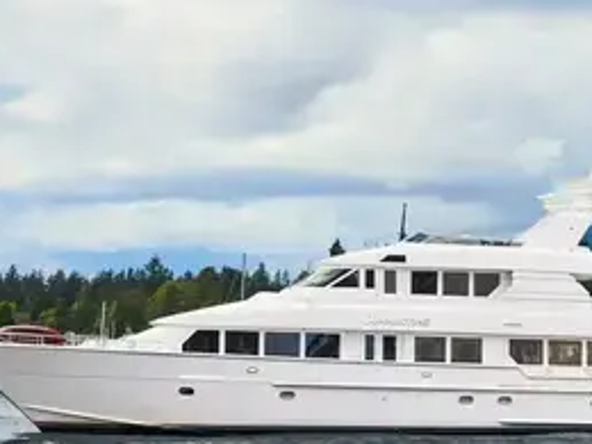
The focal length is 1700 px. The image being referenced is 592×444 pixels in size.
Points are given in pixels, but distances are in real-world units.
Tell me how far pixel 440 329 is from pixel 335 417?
4.70 metres

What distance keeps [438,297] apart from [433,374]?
2723 millimetres

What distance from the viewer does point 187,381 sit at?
57.5 metres

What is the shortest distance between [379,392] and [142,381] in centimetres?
805

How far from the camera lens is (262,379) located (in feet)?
189

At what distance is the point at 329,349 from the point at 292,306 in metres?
1.98

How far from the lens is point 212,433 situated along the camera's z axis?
57.7 meters

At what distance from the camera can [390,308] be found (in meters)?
58.5

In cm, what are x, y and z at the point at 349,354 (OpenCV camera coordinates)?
(185, 454, 5852)

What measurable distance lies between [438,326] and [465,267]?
8.03 feet

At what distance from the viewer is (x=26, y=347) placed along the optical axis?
189 feet

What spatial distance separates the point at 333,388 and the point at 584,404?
30.0 ft

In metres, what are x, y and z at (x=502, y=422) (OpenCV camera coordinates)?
(7.19, 7.00, 59.29)

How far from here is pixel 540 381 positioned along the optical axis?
5960 cm

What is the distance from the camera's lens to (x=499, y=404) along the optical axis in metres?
59.3

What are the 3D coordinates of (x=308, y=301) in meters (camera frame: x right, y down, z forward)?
(0.44, 2.74, 58.51)

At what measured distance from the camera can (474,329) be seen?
58.9 metres

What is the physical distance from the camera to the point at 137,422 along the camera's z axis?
5770 centimetres
